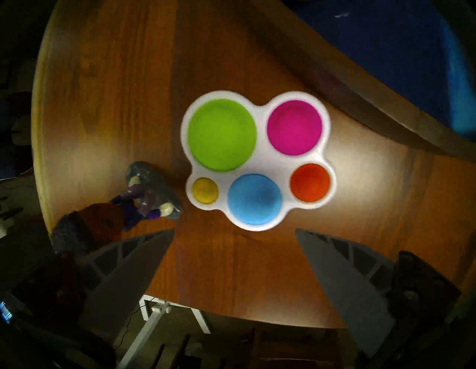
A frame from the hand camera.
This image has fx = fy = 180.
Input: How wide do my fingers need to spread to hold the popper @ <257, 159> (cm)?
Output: Roughly 11.5 cm.
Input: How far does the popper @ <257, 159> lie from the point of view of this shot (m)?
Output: Around 0.152 m.
